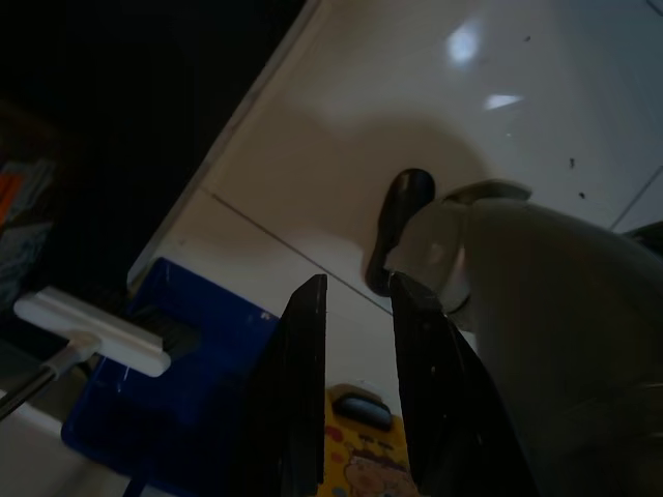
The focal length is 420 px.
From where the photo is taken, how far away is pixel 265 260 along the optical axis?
660mm

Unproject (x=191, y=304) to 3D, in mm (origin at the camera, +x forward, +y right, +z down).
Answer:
(658, -225, 89)

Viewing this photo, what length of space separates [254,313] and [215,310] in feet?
0.198

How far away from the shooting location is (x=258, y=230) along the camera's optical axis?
2.121 ft

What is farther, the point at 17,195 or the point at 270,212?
the point at 270,212

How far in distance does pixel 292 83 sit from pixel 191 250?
0.290m

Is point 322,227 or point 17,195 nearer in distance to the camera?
point 17,195

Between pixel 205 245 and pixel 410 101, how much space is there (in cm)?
37.2

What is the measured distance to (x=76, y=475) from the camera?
21.73 inches

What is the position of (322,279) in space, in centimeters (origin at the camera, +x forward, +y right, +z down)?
(10.6, -0.3, 0.8)

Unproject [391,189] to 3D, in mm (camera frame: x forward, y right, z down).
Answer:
(634, 83, -87)

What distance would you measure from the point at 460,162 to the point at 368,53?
0.207 m

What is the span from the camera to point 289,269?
0.667 metres

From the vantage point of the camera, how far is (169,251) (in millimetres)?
645

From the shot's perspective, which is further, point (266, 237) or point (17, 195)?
point (266, 237)

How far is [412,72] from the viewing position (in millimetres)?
597

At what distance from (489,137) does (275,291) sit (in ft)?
1.325

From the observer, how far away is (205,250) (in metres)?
0.649

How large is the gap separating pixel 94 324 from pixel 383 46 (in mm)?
549

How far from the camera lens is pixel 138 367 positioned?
0.573 meters

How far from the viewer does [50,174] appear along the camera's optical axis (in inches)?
21.21
